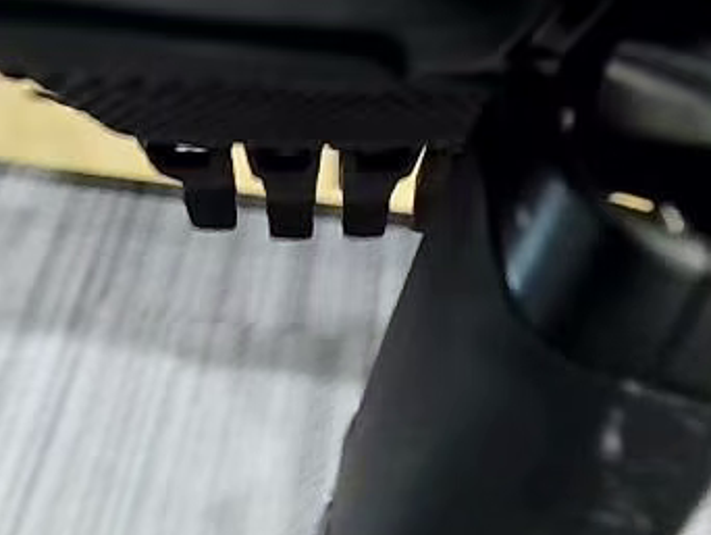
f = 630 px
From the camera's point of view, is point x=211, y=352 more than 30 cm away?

Yep.

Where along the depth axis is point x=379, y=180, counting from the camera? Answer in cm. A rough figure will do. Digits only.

13

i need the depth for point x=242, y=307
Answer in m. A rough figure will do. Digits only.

0.74

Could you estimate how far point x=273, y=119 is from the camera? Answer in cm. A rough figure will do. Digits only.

8

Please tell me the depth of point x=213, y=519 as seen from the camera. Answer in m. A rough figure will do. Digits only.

0.60

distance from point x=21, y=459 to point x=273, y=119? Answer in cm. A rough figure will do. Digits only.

68

